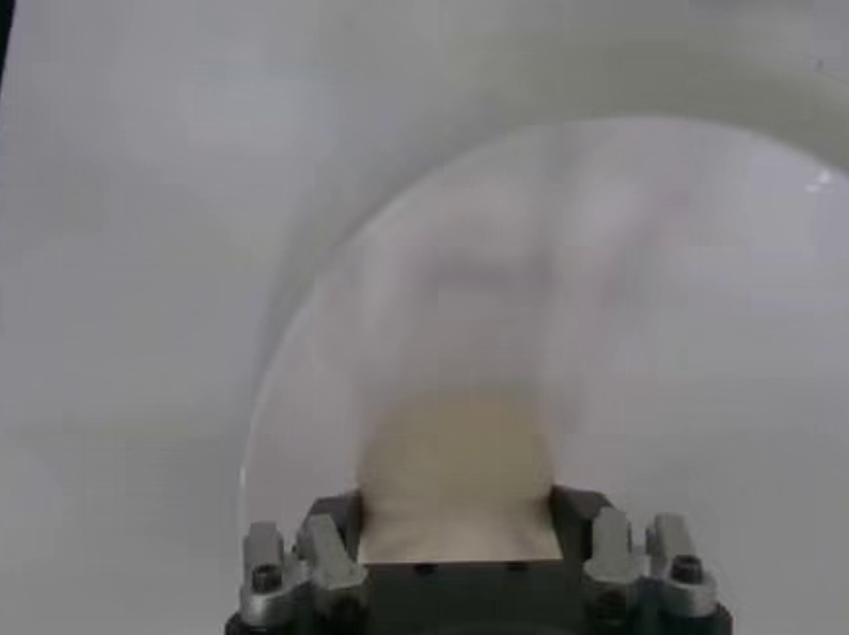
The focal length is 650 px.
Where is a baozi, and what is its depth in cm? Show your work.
Position in the image: (456, 465)
Opposite edges: (358, 477), (552, 477)
Size in the image = 552 - 358 = 194 px
Real size ≈ 7.1 cm
Depth = focal length × real size / size in the image = 650 × 7.1 / 194 = 23.8 cm
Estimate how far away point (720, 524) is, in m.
0.28
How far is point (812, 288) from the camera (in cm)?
28.4
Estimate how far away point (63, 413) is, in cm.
27.2
